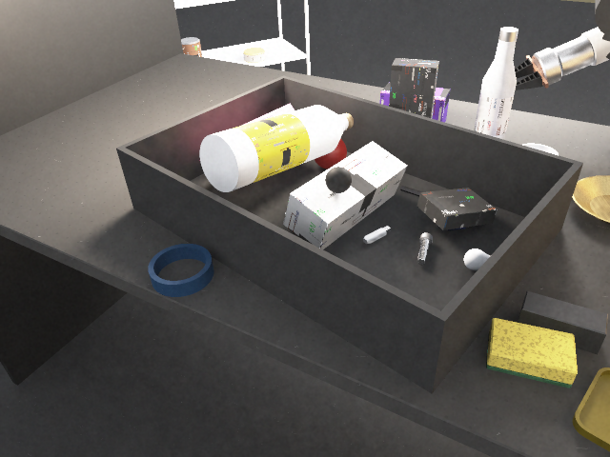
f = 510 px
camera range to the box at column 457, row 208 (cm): 78.1
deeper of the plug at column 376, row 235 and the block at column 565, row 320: plug
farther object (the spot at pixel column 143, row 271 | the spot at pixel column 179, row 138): spot at pixel column 179, row 138
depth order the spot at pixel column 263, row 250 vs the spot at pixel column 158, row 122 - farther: spot at pixel column 158, row 122
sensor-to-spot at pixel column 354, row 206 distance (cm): 77.6
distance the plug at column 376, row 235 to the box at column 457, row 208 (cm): 12.7
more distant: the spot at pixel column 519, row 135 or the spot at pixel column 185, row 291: spot at pixel column 519, row 135
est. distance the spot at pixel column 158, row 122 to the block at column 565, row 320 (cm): 94.5
